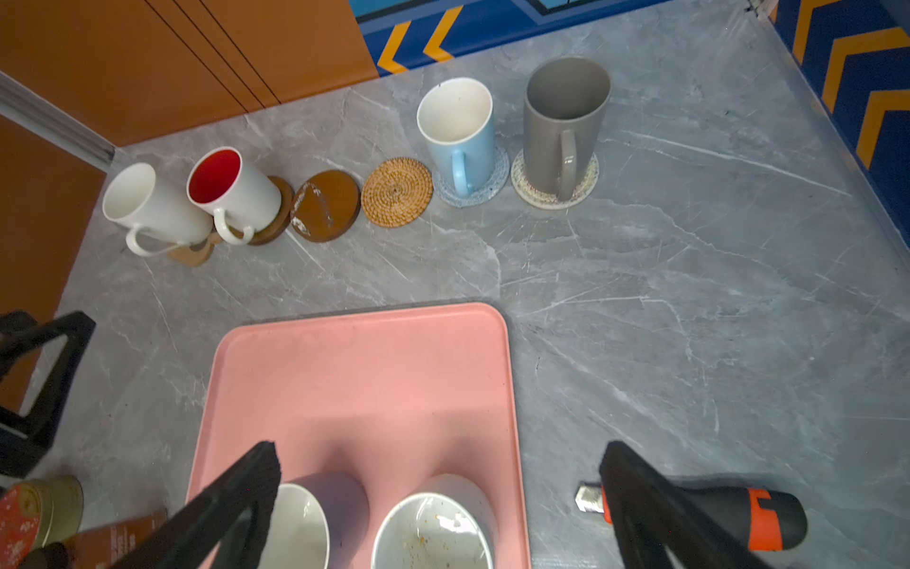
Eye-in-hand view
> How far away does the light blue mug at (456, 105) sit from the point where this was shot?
374 millimetres
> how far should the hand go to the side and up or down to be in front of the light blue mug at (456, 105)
right 20 millimetres / up 86 millimetres
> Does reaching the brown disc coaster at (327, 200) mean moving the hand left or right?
left
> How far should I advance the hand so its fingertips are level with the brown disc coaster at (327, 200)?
404 millimetres
